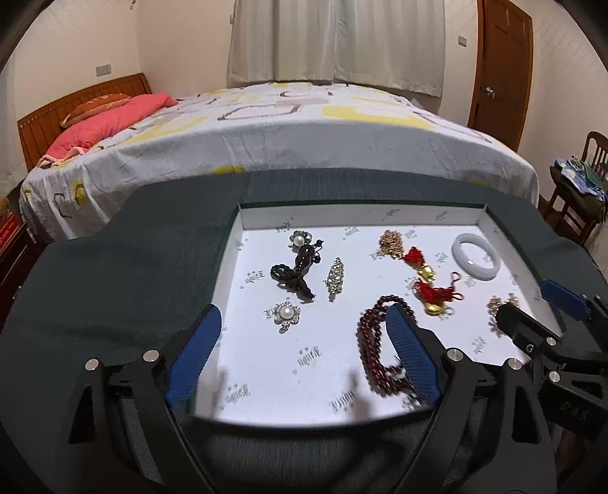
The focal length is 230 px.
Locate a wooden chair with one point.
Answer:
[572,197]

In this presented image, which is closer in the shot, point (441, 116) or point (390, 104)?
point (390, 104)

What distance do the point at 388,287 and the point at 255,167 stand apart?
0.351 m

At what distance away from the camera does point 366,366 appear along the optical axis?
0.146m

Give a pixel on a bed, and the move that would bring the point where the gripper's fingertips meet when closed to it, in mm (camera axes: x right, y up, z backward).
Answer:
[288, 125], offset (-30, 265, -280)

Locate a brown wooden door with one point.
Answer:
(501,68)

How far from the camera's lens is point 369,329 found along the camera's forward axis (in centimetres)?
16.2

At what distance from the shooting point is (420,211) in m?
0.254

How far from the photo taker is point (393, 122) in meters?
0.404

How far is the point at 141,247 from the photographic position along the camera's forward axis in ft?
0.786

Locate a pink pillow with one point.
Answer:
[110, 123]

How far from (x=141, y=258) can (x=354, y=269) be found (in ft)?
0.783

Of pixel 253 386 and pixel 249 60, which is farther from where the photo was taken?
pixel 249 60

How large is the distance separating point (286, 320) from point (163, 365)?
120 millimetres

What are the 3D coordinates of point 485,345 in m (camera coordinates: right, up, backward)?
(0.159, -0.088, -0.145)

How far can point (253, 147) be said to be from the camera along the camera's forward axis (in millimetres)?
427

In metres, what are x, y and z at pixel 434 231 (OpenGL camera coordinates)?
(0.159, 0.017, -0.257)

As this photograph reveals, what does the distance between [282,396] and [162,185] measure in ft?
1.496

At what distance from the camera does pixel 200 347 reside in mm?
84

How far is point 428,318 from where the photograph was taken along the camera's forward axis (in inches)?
6.84

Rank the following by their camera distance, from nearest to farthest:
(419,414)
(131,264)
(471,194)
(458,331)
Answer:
(419,414), (458,331), (131,264), (471,194)
